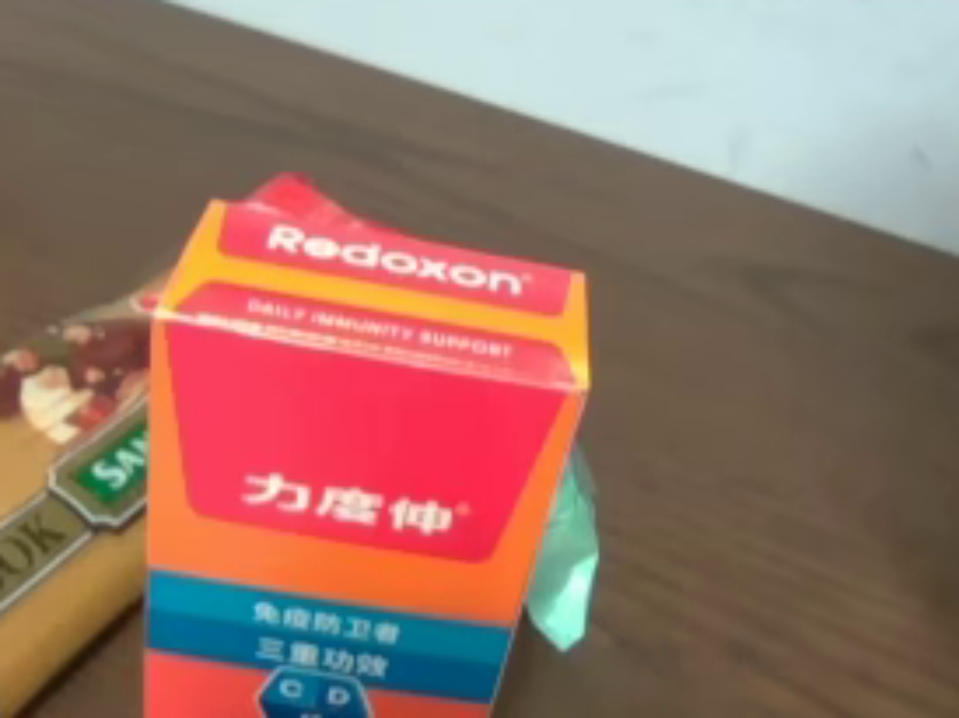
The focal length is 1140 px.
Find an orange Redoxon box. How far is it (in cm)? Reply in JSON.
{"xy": [369, 387], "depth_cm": 17.8}
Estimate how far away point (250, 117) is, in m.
0.561
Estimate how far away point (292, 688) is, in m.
0.221
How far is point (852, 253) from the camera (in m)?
0.575
